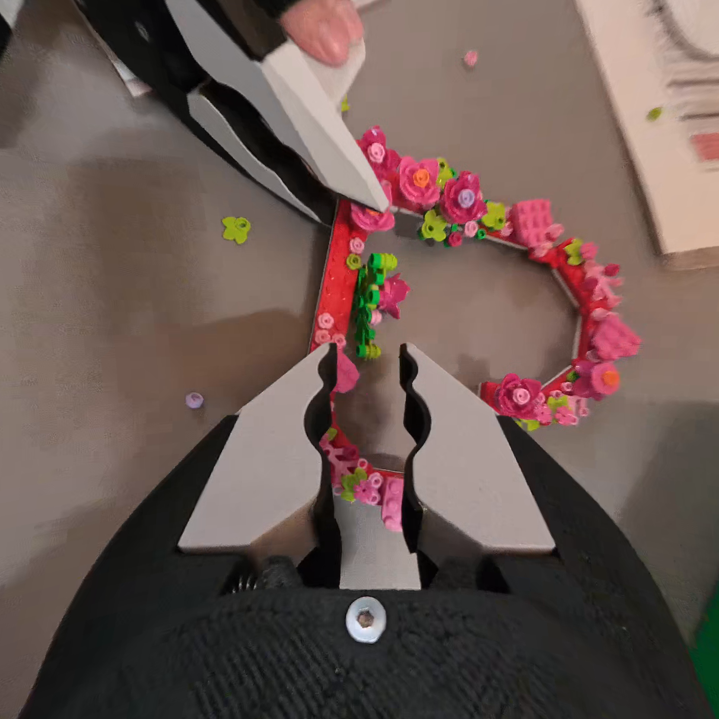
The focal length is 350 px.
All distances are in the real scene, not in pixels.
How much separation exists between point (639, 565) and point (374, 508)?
0.434 ft

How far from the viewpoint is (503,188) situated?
216mm

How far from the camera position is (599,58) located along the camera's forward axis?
24.1 centimetres

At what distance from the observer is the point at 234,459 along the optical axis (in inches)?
3.20

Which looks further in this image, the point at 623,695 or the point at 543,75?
the point at 543,75

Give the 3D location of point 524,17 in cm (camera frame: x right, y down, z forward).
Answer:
(11.0, -22.4, 24.0)

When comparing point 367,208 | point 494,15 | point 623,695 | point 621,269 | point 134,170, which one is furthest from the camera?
point 494,15

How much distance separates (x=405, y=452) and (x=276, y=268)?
0.396 feet

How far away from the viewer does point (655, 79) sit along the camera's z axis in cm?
24.4

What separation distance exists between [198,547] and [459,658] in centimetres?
4.7

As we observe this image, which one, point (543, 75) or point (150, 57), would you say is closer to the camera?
point (150, 57)

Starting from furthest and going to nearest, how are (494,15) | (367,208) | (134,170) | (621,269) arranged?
(494,15), (621,269), (134,170), (367,208)

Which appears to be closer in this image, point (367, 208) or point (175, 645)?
point (175, 645)

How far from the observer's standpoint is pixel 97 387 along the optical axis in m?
0.172

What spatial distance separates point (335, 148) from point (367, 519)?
0.168 m

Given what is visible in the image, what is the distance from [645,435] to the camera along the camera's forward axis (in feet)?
0.653

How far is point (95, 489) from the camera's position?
164 millimetres

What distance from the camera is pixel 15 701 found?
0.481ft

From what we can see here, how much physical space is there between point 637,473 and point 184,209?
29.3cm

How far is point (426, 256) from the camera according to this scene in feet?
0.665

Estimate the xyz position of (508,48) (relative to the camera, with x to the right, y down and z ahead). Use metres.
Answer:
(0.097, -0.200, 0.234)

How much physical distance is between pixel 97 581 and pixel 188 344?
0.136 meters

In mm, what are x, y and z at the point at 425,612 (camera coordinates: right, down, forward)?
(10, 37, 49)
